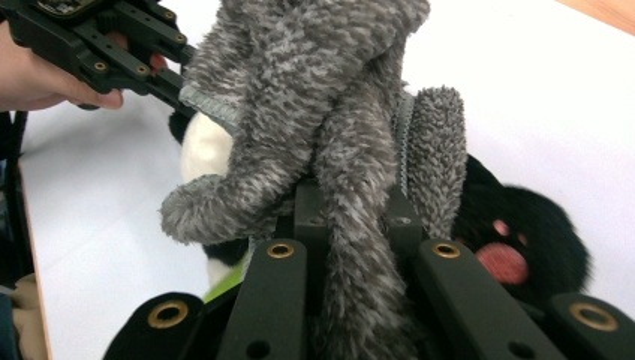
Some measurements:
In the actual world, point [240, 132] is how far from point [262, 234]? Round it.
3 centimetres.
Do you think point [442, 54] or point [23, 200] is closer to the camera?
Point [442, 54].
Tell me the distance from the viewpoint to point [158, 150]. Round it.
31 centimetres.
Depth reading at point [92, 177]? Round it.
31 centimetres.
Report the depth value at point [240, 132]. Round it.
10 centimetres.
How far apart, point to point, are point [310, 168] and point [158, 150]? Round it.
26 centimetres.
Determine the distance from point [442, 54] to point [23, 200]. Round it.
45 centimetres.
